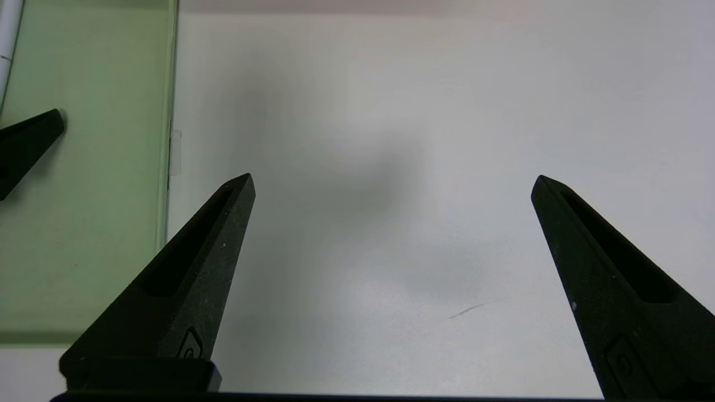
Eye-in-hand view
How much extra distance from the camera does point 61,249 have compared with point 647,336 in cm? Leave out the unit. 16.9
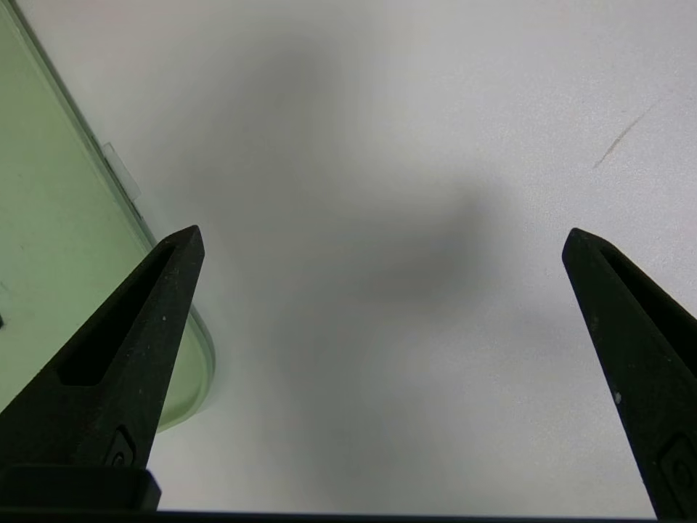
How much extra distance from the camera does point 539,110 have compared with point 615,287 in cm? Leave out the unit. 9.0
